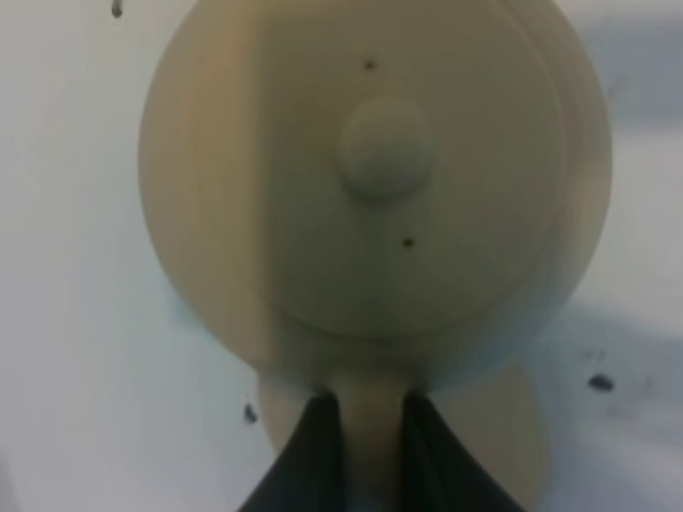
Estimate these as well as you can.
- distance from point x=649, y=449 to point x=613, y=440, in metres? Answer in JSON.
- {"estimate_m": 0.010}
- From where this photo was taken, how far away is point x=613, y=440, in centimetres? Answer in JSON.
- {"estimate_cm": 20.4}
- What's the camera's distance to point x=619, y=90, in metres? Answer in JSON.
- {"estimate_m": 0.178}
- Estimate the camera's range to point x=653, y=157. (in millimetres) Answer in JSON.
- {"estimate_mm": 178}
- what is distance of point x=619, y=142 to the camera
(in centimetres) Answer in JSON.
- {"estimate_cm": 18.2}
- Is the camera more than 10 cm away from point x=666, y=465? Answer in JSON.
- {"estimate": true}
